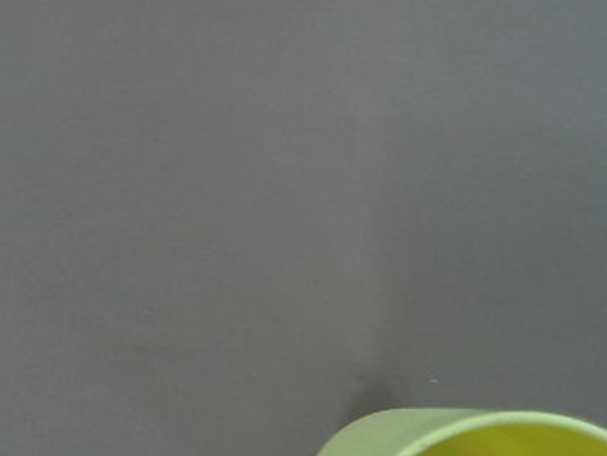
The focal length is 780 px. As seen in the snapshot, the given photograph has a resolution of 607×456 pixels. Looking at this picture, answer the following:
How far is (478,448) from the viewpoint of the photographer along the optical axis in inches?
8.63

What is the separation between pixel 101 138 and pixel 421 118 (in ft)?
0.316

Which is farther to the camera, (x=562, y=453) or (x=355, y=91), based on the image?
(x=355, y=91)

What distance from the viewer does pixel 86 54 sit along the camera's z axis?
0.221m

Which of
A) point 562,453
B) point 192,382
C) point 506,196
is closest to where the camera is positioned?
point 562,453

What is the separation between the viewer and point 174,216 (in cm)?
22.4

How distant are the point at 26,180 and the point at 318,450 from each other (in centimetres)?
11.3

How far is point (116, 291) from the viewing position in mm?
220

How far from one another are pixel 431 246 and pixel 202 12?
0.321 ft

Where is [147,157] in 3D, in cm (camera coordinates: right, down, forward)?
(-4.5, -2.0, 22.3)

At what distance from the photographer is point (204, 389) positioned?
22.3 centimetres

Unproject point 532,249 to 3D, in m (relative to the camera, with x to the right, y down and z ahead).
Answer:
(0.070, 0.006, 0.245)

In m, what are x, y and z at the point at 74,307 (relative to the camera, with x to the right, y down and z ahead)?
(-0.064, 0.022, 0.217)

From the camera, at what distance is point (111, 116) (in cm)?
22.2

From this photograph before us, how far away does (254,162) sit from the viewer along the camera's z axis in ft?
0.752

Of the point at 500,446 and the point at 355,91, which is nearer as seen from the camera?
the point at 500,446

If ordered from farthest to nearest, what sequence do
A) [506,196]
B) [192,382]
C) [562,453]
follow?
[506,196]
[192,382]
[562,453]

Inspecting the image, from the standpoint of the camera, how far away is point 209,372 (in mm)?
224

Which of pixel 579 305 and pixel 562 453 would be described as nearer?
pixel 562 453

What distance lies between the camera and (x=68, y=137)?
219 mm

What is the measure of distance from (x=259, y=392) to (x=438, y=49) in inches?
4.59

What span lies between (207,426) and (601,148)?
0.148 metres

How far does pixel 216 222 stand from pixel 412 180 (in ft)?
0.200
